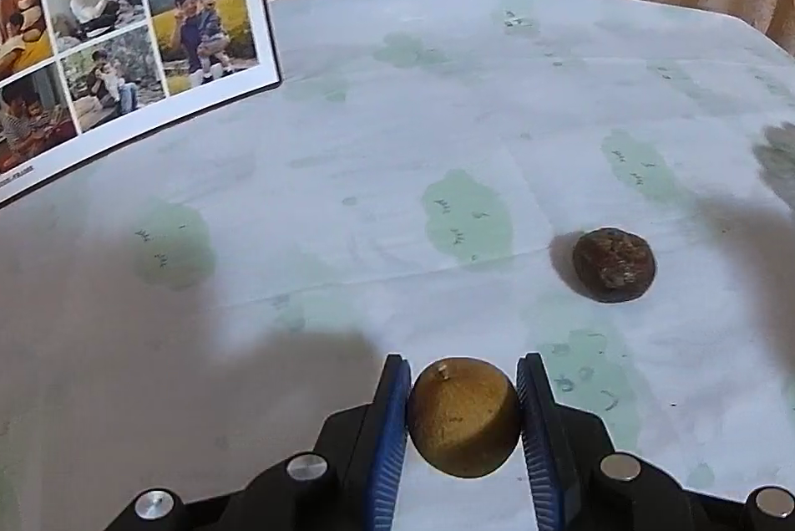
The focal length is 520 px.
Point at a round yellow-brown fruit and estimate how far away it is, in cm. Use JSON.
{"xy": [461, 401], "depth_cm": 10.6}
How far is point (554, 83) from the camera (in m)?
0.37
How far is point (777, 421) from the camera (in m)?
0.19
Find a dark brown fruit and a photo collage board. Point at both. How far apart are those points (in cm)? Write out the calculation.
Dark brown fruit: pixel (615, 262), depth ≈ 22.4 cm
Photo collage board: pixel (108, 35), depth ≈ 24.7 cm
Gap in the image plane ≈ 32.0 cm
Depth gap = 24.7 - 22.4 = 2.3 cm
Straight-line distance = sqrt(gap in the image plane^2 + depth gap^2) = sqrt(32.0^2 + 2.3^2) = 32.1 cm
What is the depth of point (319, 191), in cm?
26.6
